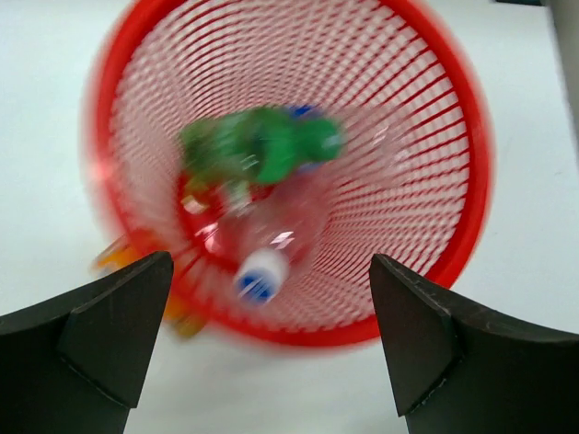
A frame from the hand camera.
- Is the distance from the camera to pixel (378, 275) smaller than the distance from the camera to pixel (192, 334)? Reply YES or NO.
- YES.
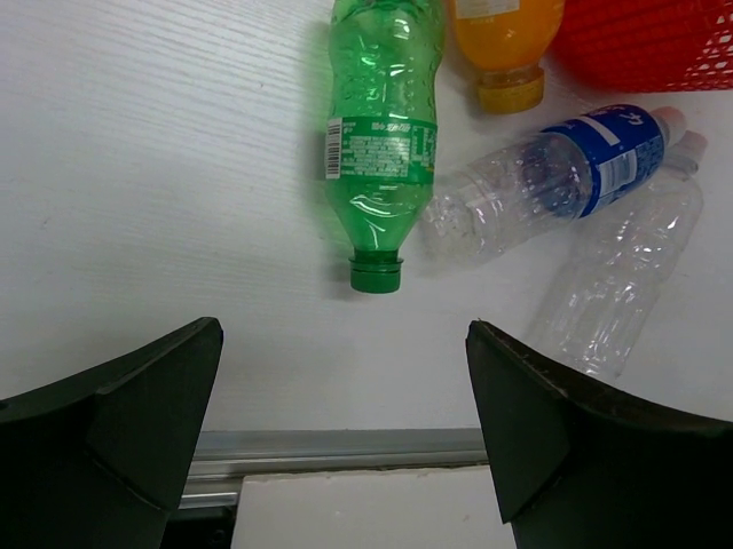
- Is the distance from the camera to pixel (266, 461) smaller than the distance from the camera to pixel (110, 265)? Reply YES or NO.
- NO.
